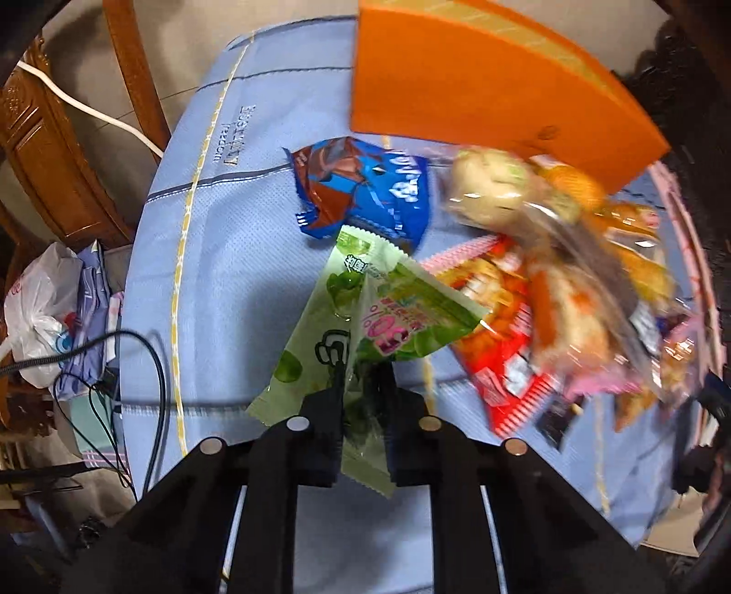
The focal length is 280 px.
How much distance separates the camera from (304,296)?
0.552ft

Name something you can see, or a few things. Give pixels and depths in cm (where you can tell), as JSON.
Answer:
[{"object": "white plastic bag", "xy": [41, 315]}, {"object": "open orange box", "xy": [480, 87], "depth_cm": 14.7}, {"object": "blue snack bag", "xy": [370, 192], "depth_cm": 14.0}, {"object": "red snack bag", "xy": [498, 347], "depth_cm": 14.4}, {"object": "green snack packet", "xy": [366, 320]}]

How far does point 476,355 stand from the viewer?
14.7 centimetres

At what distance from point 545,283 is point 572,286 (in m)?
0.02

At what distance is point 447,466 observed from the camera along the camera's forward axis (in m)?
0.06

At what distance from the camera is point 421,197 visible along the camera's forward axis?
0.16 metres

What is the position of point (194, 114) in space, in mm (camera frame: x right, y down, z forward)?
(-175, -195, 207)

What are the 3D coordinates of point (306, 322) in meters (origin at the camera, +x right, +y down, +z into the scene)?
(-0.025, 0.010, 0.128)

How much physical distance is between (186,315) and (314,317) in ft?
0.32

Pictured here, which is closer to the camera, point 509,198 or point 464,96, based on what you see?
point 509,198

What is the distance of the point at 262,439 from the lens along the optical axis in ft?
0.23

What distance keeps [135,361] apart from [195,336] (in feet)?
0.18

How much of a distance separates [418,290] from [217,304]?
0.407ft

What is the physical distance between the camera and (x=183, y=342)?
15.4 cm

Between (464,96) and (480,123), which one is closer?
(464,96)

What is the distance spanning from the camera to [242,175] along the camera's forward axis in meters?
0.19

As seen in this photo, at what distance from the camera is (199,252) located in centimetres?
17.0
